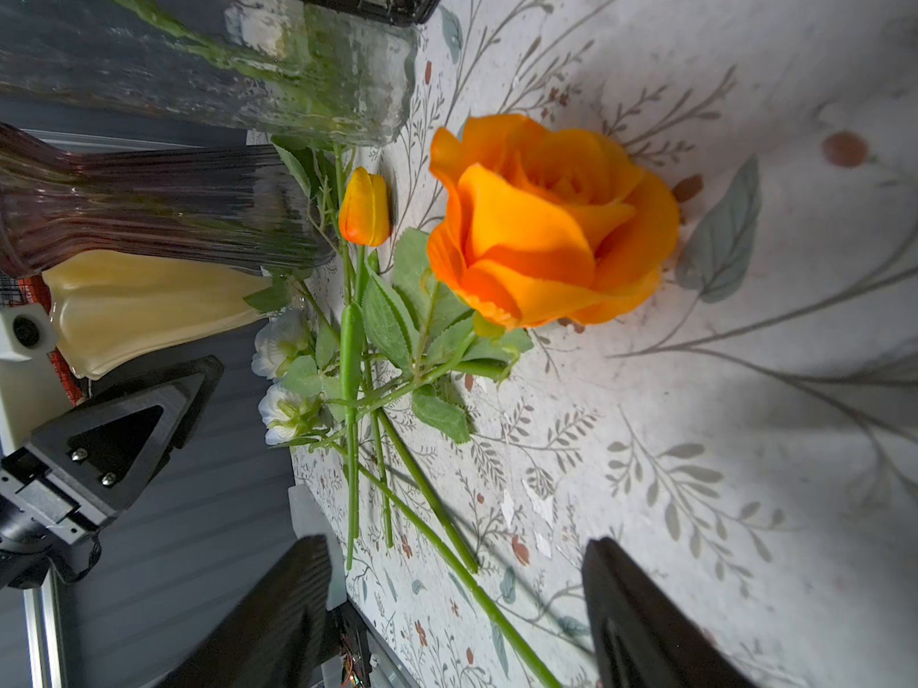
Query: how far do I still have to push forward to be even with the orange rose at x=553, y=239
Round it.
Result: around 3 cm
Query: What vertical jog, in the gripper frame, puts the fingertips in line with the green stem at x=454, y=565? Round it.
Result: 13 cm down
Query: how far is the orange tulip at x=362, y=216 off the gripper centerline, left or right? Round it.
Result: 6 cm to the left
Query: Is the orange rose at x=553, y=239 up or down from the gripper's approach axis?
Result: up
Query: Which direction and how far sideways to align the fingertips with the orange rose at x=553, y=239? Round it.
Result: 2 cm to the right
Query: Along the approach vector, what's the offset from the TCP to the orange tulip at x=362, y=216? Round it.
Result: around 18 cm
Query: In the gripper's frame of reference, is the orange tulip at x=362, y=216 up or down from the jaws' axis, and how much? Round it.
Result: 4 cm up
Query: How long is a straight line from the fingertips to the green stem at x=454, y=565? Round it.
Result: around 15 cm
